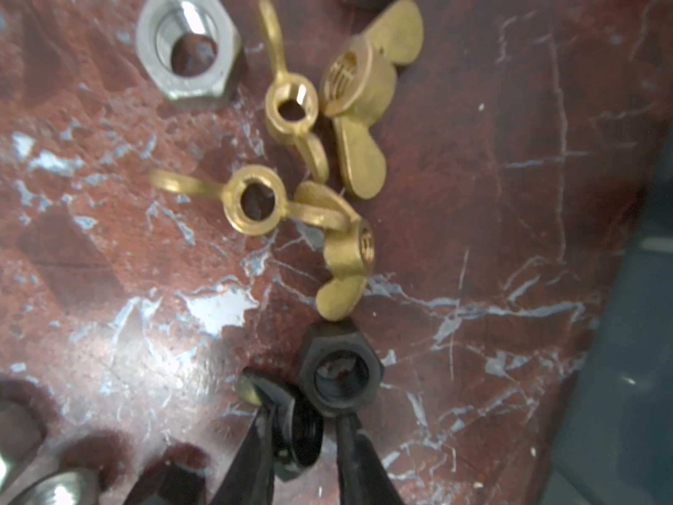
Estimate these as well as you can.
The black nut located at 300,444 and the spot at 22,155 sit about 4.5 inches from each other.
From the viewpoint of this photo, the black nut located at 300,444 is 3.4 inches away.
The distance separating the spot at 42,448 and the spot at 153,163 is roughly 3.8 inches.
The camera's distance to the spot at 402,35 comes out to 3.1 inches.
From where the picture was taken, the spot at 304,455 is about 3.4 inches away.
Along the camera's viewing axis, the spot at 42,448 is 3.3 inches out.
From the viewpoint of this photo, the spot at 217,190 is 2.8 inches away.
